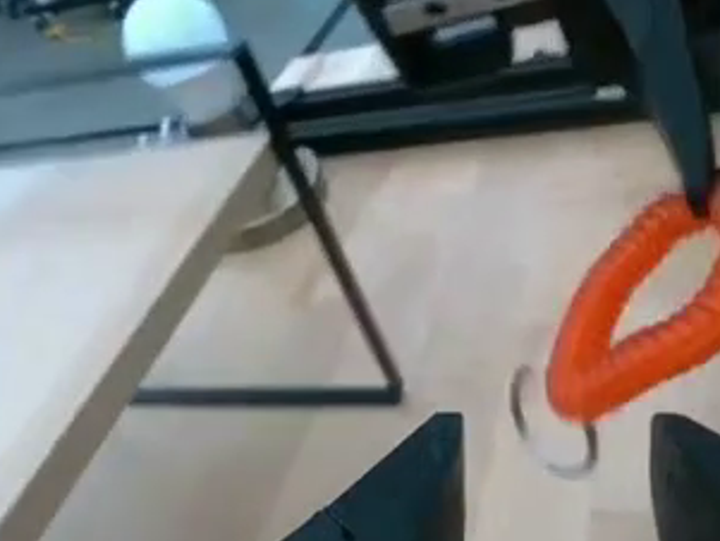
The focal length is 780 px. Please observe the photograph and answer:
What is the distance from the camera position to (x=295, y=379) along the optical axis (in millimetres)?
410

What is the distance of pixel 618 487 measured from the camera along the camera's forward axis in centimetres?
29.3

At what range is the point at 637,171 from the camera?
0.446 meters

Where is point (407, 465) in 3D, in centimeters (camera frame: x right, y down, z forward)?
(0.5, 2.2, 8.6)

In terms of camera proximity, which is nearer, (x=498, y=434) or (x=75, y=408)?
(x=75, y=408)

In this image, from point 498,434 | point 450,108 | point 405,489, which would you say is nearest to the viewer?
point 405,489

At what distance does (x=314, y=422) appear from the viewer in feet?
1.255

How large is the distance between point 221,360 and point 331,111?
259 millimetres

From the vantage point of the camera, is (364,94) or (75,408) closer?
(75,408)

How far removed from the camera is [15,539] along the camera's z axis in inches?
7.21

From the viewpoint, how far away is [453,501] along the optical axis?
8.6 centimetres

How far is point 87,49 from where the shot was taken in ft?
13.387

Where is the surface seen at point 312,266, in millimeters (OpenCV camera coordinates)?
(-27, -2, 486)

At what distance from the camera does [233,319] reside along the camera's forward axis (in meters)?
0.470

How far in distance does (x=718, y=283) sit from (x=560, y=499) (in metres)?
0.191

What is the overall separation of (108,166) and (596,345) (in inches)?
8.84

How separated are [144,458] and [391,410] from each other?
0.130 meters

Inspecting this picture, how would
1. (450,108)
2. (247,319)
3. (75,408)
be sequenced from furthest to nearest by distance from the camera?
(450,108), (247,319), (75,408)

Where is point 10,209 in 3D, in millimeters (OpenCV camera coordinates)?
(-129, -22, 313)

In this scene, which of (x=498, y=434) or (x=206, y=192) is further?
(x=498, y=434)

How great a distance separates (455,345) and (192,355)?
157mm

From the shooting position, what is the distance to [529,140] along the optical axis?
0.511 metres
